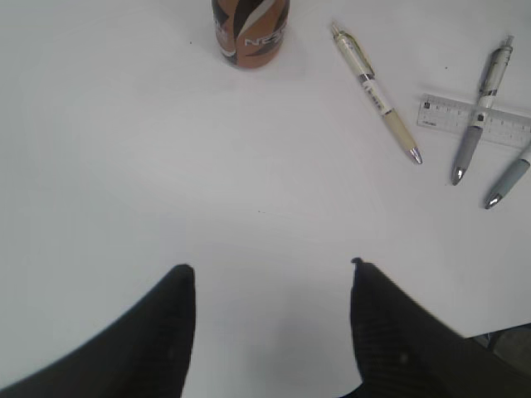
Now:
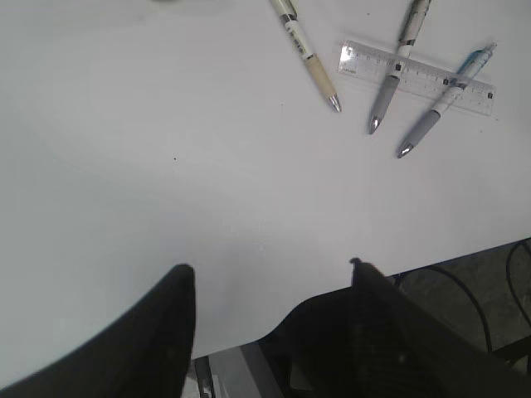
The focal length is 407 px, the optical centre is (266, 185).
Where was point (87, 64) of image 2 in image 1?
[185, 128]
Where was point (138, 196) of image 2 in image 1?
[225, 246]
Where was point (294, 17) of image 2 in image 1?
[372, 76]
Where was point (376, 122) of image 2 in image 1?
[460, 172]
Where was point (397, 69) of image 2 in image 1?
[480, 119]
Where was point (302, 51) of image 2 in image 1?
[380, 107]
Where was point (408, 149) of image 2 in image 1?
[496, 200]
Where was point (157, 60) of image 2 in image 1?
[244, 121]
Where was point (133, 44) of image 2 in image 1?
[224, 109]
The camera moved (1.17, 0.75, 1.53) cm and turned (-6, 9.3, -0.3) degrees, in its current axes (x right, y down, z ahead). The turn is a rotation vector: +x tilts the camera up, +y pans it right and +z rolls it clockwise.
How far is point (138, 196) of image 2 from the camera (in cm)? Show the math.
In image 1: (225, 246)
Lens distortion: small
Corrected for the turn = (225, 246) rotated by (6, -9.3, 0.3) degrees = (157, 204)
Shift in x = 157 − 138 = 19 px
Pixels from centre = 157 − 266 = -109 px
Depth = (focal length × move right − pixels from centre × move ahead) ÷ shift = (407 × 1.17 − (-109) × 1.53) ÷ 19 = (476.19 − (-166.77)) ÷ 19 = 642.96 ÷ 19 = 33.8 cm
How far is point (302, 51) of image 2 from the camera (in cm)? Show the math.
In image 1: (380, 107)
Lens distortion: small
Corrected for the turn = (380, 107) rotated by (6, -9.3, 0.3) degrees = (314, 65)
Shift in y = 65 − 51 = 14 px
Pixels from centre = 65 − 185 = -120 px
Depth = (focal length × move down − pixels from centre × move ahead) ÷ shift = (407 × 0.75 − (-120) × 1.53) ÷ 14 = (305.25 − (-183.6)) ÷ 14 = 488.85 ÷ 14 = 34.9 cm
